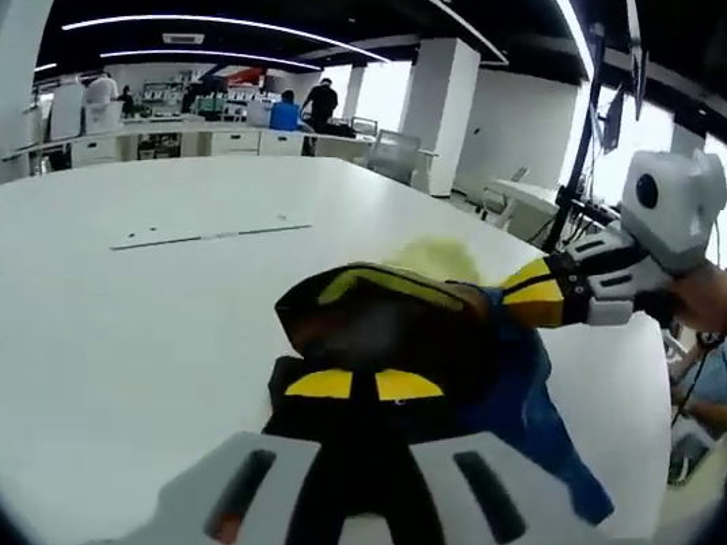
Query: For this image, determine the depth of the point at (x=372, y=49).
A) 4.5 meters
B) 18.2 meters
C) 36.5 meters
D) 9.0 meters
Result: A)
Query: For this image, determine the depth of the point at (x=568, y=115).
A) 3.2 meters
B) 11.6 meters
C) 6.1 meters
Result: A)
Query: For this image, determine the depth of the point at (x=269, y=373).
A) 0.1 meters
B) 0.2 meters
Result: B)
